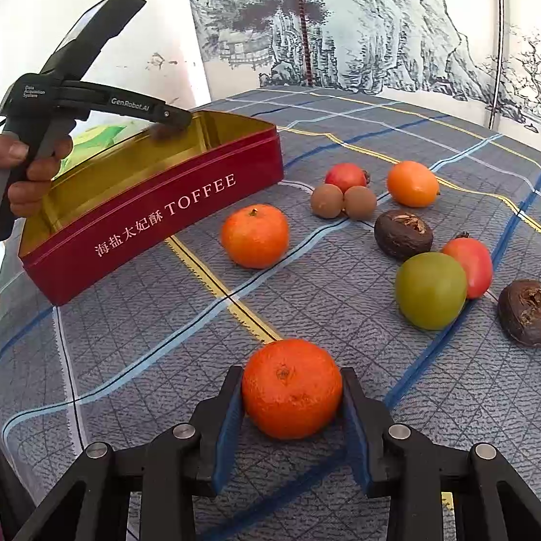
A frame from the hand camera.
Can you estimate how far the orange fruit at (x=292, y=380) is from the green fruit at (x=432, y=280)? Roughly is fine.
~8 centimetres.

How wide must the gripper open to fit around the orange fruit at (x=292, y=380)? Roughly is fine.
~4 centimetres.

